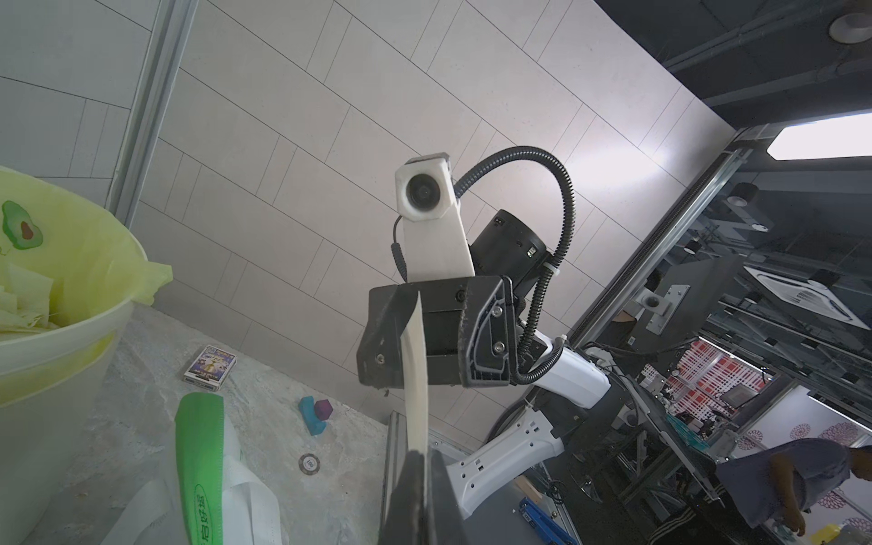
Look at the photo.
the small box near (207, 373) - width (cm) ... 6.5
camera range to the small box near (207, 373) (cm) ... 57.2
